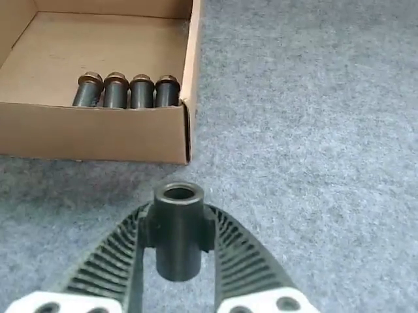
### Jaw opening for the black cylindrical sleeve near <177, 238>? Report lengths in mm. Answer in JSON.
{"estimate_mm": 17}

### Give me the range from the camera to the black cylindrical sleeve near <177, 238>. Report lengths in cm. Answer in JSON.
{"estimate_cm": 11}

